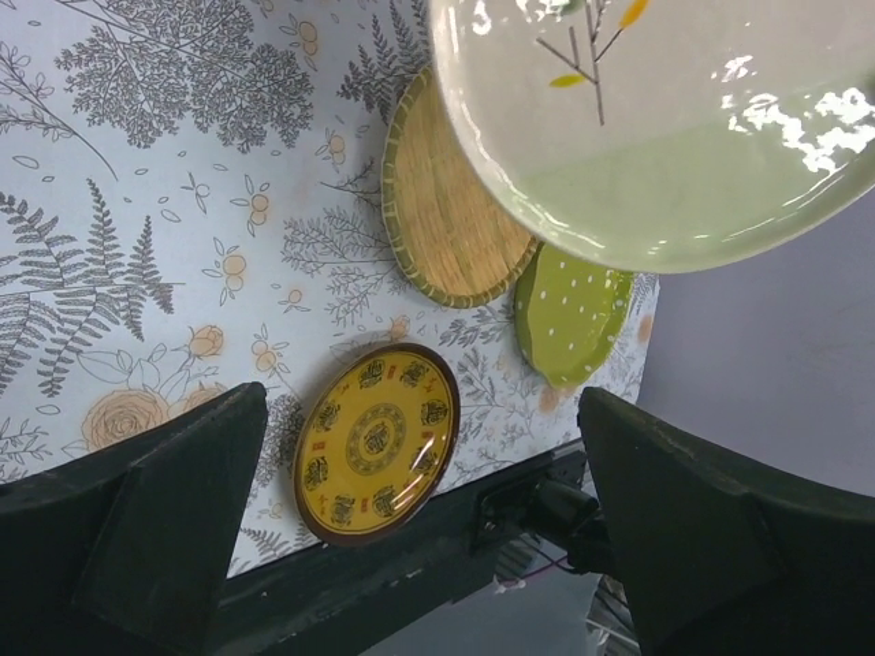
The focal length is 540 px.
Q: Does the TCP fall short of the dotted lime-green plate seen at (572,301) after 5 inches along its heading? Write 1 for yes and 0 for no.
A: 1
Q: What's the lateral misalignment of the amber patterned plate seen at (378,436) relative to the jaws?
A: 1.4 inches to the left.
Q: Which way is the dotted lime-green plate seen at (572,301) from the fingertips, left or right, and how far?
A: 5.7 inches to the right.
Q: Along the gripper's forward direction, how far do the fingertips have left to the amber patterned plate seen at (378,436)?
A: 4.3 inches.
